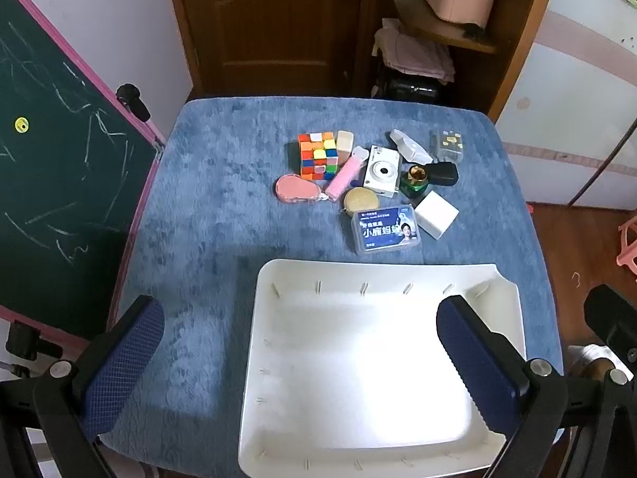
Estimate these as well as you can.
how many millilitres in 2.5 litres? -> 2,500 millilitres
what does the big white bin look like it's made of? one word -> Plastic
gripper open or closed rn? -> The gripper is open, with its two jaws spread wide apart.
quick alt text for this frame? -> A robot's view of a blue-covered table with a large empty white bin and a cluster of small items, including a puzzle cube, behind it.
